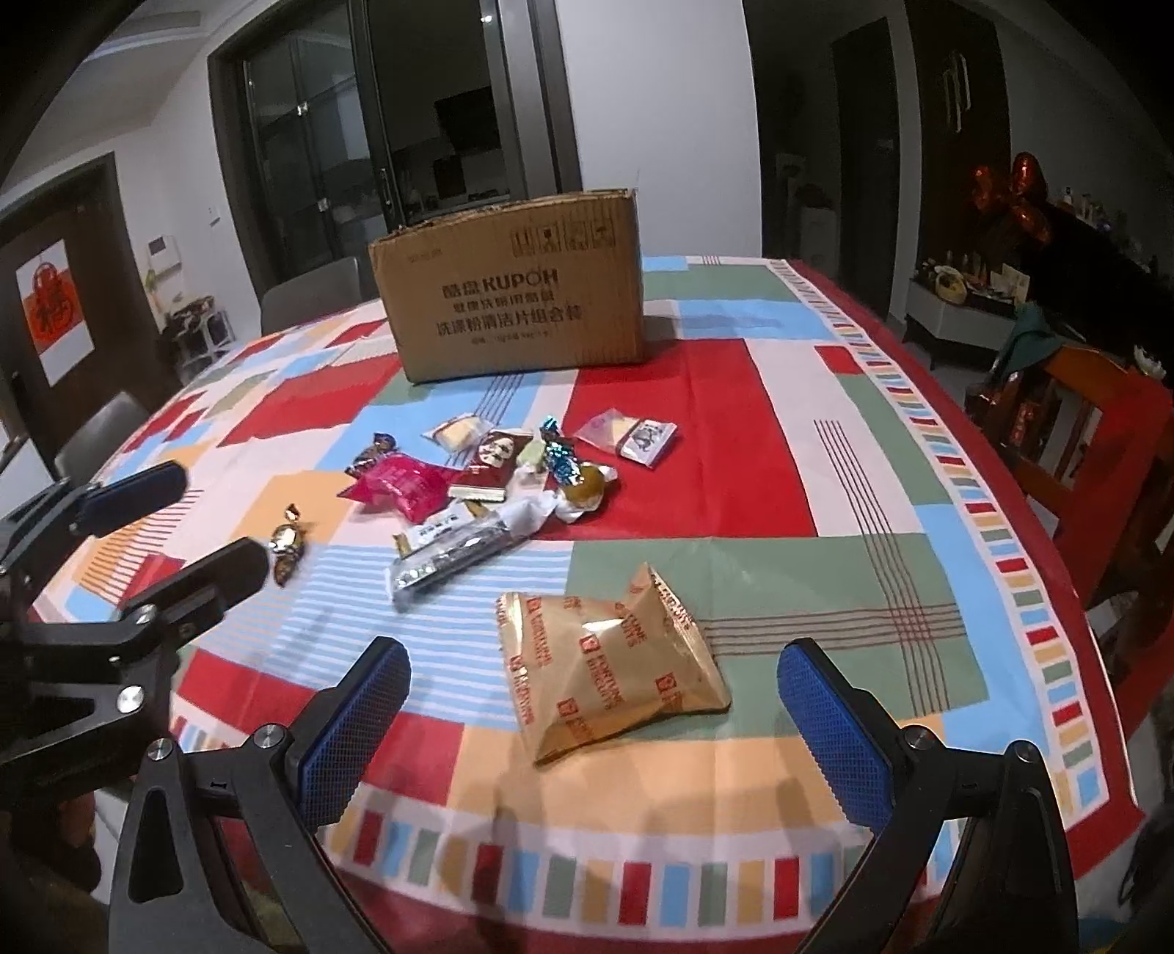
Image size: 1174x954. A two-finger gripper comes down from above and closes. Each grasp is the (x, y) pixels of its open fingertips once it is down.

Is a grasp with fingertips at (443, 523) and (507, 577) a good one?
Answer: No

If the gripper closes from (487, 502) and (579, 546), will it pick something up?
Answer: Yes

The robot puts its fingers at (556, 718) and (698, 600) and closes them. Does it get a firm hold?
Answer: No

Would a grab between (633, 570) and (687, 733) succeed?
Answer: Yes

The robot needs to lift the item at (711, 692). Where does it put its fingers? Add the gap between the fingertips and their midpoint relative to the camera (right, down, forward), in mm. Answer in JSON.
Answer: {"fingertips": [[602, 586], [670, 742]], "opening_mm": 79, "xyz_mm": [16, 61, 174]}

